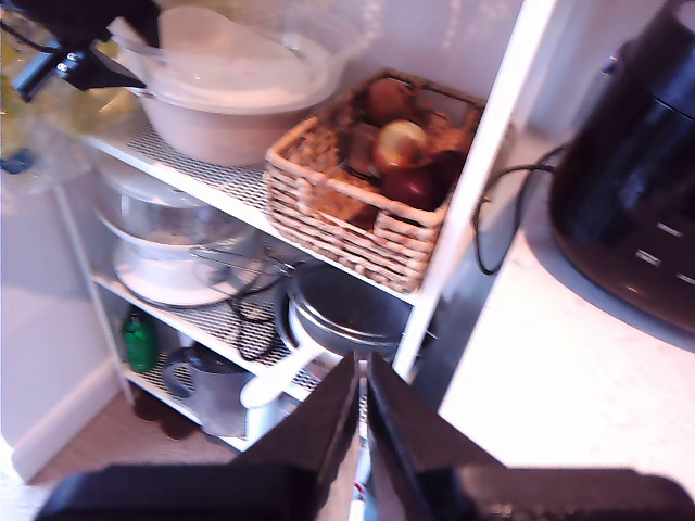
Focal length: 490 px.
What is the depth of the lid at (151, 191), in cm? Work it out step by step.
Physical span ≈ 13.9 cm
Opposite edges: (97, 165), (183, 207)
Span in the image = √((183 - 97)² + (207 - 165)²) = 96 px
Distance from the camera = focal length · physical span / span in the image = 490 · 13.9 / 96 = 70.9 cm
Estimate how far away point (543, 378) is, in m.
0.374
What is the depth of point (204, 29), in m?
0.658
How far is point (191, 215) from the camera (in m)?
0.773
